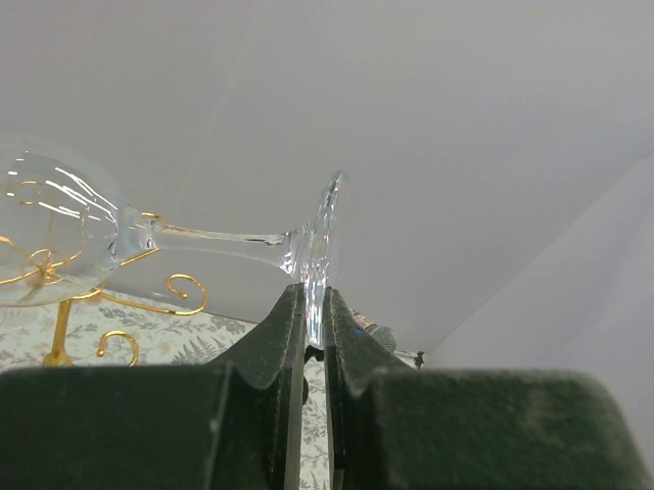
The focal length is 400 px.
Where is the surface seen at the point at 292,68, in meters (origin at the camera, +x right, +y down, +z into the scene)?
(-0.040, -0.274, 0.607)

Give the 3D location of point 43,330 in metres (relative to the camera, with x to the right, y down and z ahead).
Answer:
(-0.454, 0.134, 0.652)

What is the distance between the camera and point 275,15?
557mm

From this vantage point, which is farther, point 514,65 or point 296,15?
point 514,65

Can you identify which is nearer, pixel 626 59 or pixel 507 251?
pixel 626 59

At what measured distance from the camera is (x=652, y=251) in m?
0.762

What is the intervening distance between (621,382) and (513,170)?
45.2 centimetres

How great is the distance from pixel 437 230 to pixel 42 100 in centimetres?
74.7

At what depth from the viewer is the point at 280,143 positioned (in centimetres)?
68.1

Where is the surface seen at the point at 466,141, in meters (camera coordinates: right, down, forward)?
(0.275, -0.200, 0.743)

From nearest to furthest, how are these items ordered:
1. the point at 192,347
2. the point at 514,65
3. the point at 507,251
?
the point at 514,65 < the point at 192,347 < the point at 507,251

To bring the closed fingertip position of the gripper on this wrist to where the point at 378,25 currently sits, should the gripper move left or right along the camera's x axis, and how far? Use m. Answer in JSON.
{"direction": "right", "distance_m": 0.090}

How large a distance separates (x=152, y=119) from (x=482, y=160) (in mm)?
599

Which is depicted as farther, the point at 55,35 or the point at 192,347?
the point at 192,347

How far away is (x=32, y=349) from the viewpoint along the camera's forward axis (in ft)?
2.038

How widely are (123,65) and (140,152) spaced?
5.25 inches

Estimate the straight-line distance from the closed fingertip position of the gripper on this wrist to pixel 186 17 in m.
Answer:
0.544

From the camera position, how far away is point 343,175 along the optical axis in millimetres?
690

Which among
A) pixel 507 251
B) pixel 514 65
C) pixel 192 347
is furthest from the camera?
pixel 507 251

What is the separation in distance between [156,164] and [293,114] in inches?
9.53

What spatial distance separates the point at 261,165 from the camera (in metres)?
0.702

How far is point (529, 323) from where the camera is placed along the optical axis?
0.950 m

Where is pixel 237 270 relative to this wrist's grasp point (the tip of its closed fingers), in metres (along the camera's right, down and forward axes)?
(-0.168, 0.026, 0.688)

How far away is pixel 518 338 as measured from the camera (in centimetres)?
96.1

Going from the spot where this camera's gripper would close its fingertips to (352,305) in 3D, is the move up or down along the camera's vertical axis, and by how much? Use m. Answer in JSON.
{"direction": "down", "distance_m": 0.122}

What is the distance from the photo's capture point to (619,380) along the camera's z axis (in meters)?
0.754

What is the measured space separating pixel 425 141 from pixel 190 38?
424 millimetres
